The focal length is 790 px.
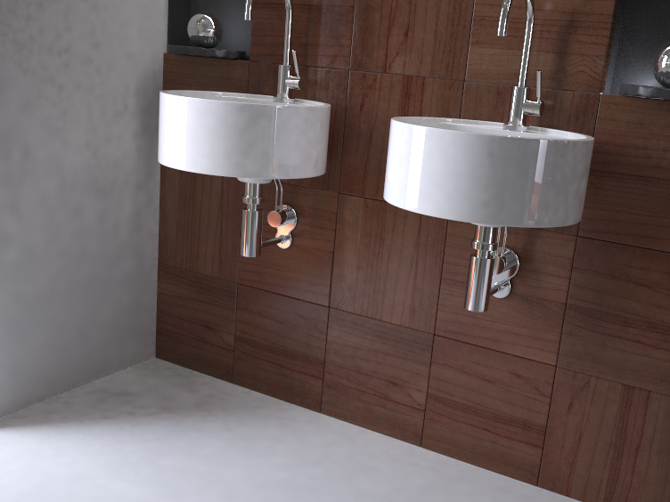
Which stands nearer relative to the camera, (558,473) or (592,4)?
(592,4)

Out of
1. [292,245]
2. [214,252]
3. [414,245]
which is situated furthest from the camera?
[214,252]

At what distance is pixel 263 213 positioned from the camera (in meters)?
2.05

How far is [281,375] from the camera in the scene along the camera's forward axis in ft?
7.51

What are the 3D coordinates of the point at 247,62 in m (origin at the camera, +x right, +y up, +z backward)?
(-0.24, 0.52, -2.18)

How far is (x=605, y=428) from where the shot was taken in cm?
182

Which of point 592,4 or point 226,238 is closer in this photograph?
point 592,4

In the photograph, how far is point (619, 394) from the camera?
5.88 ft

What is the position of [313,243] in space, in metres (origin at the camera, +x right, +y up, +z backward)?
(-0.06, 0.02, -2.16)

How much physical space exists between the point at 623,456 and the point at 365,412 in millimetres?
679

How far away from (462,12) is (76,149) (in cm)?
106

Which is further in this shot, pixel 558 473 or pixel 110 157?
pixel 110 157

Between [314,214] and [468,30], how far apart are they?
24.7 inches

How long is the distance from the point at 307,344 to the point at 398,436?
0.36m

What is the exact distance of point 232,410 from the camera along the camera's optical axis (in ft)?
7.26

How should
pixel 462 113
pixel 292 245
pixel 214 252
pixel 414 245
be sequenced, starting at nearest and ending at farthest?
1. pixel 462 113
2. pixel 414 245
3. pixel 292 245
4. pixel 214 252

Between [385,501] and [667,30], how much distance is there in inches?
48.4

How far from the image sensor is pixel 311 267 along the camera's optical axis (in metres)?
2.17

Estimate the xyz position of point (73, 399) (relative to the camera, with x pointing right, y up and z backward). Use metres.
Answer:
(-0.73, -0.41, -2.21)

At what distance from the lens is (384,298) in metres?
2.07

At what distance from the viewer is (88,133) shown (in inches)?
84.3

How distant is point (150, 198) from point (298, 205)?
511mm

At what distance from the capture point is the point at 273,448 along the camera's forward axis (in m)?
2.02
